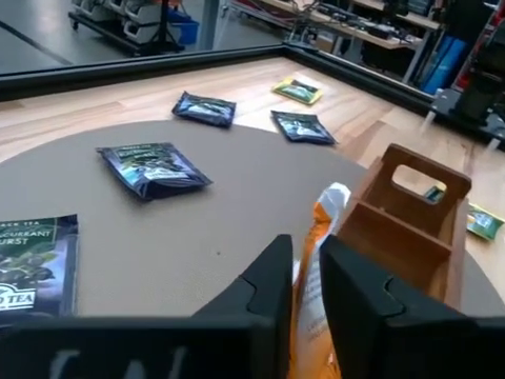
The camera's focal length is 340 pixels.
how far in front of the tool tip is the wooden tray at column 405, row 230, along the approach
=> approximately 97 millimeters
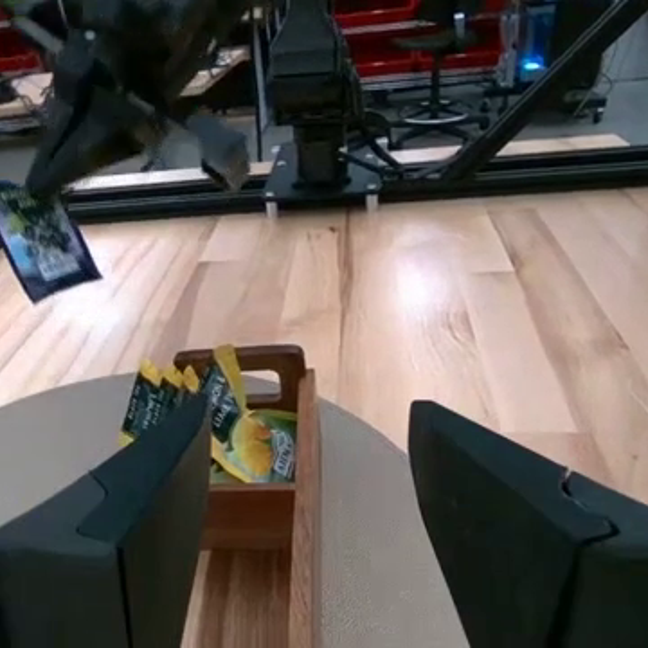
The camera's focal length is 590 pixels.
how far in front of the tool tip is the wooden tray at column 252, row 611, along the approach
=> approximately 94 millimeters
